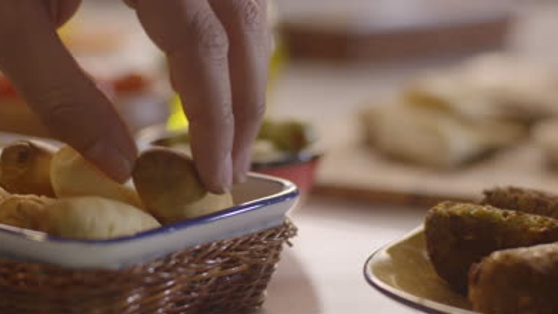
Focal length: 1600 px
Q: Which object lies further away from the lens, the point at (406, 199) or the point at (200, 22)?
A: Looks like the point at (406, 199).
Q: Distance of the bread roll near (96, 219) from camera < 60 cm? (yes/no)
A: no
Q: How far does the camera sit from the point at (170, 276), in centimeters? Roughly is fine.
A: Somewhere near 80 cm.
